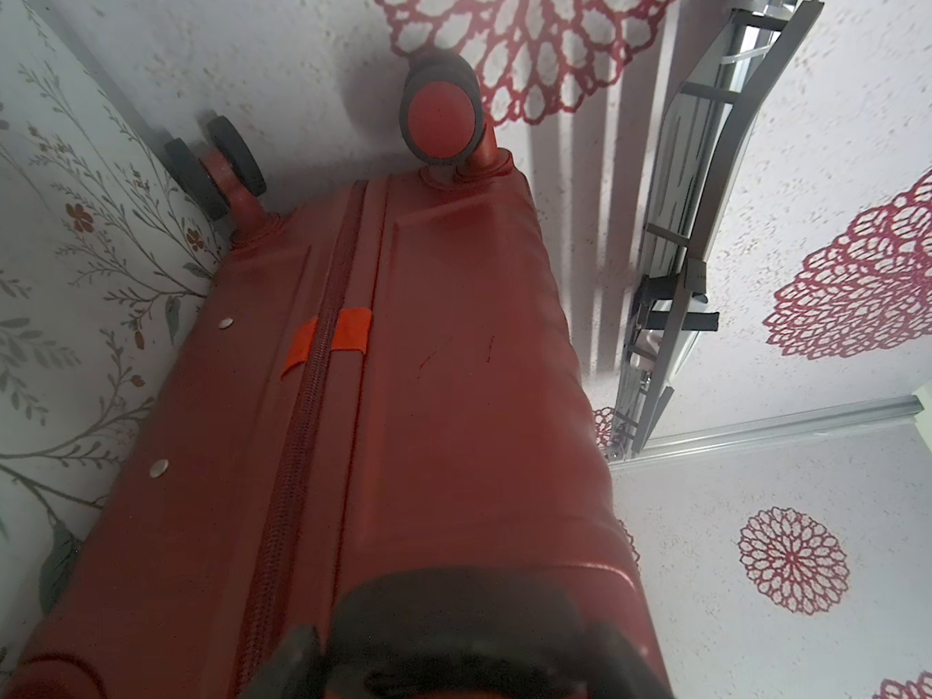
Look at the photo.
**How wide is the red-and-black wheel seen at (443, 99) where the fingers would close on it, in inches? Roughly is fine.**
Roughly 2 in

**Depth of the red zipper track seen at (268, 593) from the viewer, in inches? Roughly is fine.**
Roughly 7 in

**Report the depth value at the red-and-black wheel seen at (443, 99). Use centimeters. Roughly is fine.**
Roughly 30 cm

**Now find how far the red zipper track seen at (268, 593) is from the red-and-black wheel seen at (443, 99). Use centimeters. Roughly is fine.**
Roughly 28 cm

